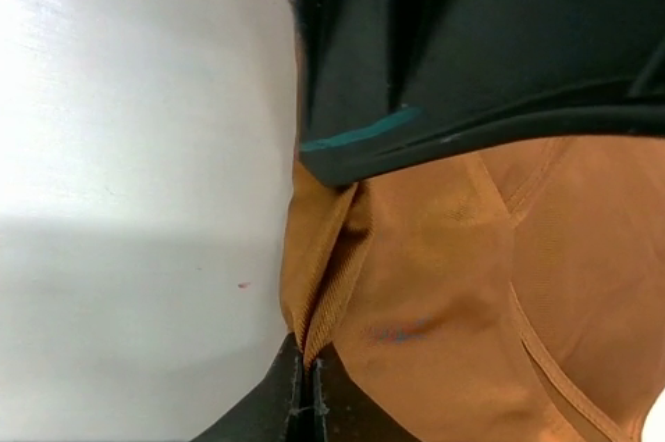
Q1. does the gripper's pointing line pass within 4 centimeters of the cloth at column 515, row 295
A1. No.

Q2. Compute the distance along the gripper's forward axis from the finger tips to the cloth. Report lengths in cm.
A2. 5

